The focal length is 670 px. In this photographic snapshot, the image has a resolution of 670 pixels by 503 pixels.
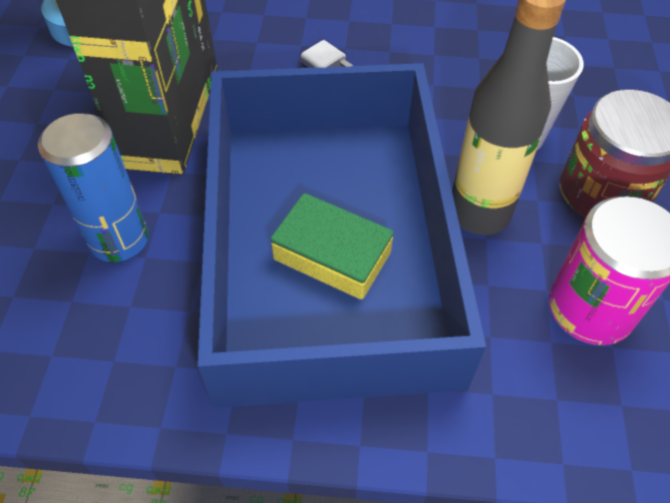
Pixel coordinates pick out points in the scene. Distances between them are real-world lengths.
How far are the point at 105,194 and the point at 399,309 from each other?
25.5cm

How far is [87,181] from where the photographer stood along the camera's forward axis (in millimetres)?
507

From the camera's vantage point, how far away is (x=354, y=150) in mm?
674

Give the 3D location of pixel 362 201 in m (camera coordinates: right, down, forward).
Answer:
(0.026, -0.048, 0.637)

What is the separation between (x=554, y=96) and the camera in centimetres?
60.5

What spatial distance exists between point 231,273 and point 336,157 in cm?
16.5

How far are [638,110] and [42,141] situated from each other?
484 mm

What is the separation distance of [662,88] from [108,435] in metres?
0.657

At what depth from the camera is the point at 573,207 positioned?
0.626m

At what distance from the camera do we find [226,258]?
58.7cm

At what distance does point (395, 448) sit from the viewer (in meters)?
0.505

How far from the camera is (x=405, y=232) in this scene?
0.616 m

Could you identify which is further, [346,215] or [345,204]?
[345,204]

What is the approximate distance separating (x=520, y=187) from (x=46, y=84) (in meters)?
0.510

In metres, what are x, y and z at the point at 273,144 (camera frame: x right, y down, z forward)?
(-0.061, -0.108, 0.678)

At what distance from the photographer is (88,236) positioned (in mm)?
567

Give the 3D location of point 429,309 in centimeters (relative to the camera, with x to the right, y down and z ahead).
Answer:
(8.0, 4.9, 57.0)

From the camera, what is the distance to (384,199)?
25.13 inches

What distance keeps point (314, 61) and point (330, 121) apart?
92 millimetres
